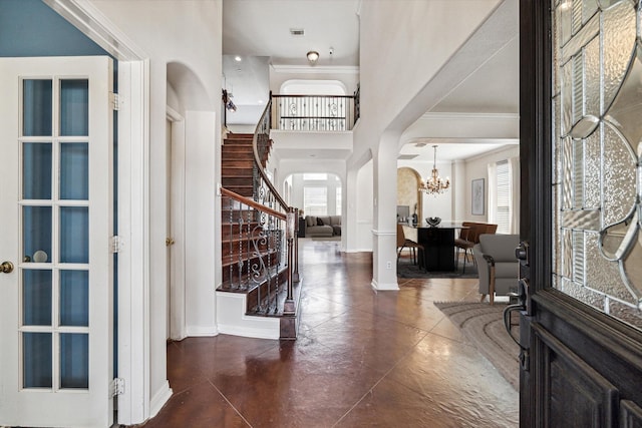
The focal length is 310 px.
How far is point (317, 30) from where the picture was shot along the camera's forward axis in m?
7.13

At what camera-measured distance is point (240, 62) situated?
8414mm

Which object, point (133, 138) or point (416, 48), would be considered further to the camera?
point (416, 48)

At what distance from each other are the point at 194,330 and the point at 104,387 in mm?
1314

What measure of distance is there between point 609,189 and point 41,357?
2.69m

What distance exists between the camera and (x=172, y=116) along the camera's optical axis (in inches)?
113

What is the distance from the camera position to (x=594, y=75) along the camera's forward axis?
855mm

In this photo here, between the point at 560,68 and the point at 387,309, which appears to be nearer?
the point at 560,68

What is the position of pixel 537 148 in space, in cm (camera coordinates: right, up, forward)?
(71, 21, 103)

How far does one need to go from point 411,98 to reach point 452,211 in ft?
28.2

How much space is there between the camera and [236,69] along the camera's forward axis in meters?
8.84

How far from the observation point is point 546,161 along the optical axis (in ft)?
3.29

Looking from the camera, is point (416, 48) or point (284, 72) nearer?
point (416, 48)

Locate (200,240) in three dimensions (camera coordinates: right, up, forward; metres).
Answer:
(-1.17, -0.25, 3.05)

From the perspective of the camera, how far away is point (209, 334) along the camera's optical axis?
9.98ft

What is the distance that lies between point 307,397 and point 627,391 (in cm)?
180

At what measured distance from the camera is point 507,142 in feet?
20.5

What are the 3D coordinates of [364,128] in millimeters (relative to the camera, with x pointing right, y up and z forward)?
(846, 1653, 6078)

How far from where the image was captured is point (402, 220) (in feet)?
34.4

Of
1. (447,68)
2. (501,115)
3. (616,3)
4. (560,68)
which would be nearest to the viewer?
(616,3)

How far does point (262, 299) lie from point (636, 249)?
320cm

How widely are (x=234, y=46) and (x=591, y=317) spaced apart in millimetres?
8736

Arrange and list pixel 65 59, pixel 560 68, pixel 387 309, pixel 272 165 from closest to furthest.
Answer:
pixel 560 68 → pixel 65 59 → pixel 387 309 → pixel 272 165
